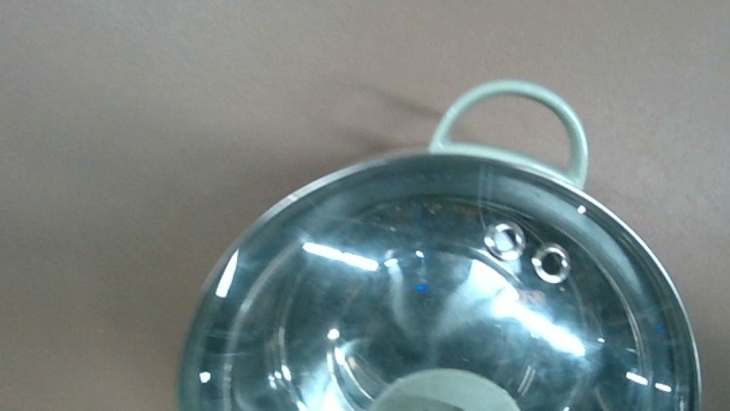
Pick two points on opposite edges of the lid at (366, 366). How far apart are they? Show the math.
True span ≈ 23.3 cm
Edge pixels: (183, 366), (697, 366)
Apparent span = 697 − 183 = 514 px
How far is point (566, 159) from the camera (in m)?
0.352
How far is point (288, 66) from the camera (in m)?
0.337
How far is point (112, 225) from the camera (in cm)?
35.3
